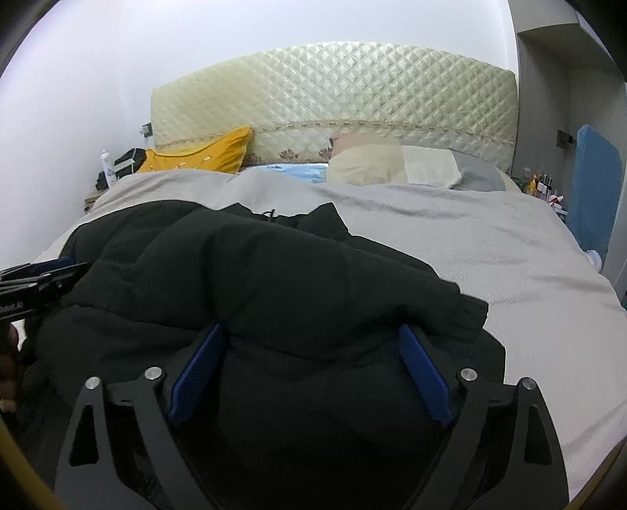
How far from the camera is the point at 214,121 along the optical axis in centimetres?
89.8

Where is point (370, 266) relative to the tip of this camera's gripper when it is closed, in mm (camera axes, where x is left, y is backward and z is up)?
(-32, -2, 33)

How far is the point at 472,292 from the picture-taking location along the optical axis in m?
0.27

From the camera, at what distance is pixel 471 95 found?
60.4 cm

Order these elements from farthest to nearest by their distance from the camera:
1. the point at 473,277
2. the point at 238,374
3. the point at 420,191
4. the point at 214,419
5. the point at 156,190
the point at 156,190
the point at 420,191
the point at 473,277
the point at 238,374
the point at 214,419

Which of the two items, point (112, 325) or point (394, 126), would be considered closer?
point (112, 325)

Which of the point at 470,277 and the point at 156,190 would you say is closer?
the point at 470,277

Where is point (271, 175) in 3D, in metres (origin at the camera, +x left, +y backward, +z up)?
(0.102, -0.586, 0.214)

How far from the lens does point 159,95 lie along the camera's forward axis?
84.9cm

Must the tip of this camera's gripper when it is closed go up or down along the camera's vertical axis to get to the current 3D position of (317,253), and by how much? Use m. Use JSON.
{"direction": "up", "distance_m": 0.040}

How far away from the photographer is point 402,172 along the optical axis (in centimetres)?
59.8

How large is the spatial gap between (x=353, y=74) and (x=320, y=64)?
13.3cm

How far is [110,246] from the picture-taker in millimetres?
148

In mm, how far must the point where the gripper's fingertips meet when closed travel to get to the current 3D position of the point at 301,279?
27

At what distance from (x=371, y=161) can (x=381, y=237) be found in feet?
1.15

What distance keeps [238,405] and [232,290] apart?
61 millimetres

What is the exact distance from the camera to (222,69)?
756 mm

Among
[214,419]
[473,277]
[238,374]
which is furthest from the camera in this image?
[473,277]

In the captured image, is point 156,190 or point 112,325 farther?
point 156,190

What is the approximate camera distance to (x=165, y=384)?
6.3cm

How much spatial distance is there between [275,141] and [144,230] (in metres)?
0.88

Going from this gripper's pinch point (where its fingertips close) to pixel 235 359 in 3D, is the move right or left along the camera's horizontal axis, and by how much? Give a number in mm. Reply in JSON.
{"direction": "left", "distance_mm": 43}

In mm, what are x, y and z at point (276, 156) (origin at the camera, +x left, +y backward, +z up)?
(146, -945, 432)

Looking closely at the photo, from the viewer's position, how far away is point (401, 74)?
0.65 m

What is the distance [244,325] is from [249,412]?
0.05 metres

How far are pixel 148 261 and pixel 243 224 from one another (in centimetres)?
6.5

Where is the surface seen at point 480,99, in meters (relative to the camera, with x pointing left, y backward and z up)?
(-0.652, -0.601, 0.615)
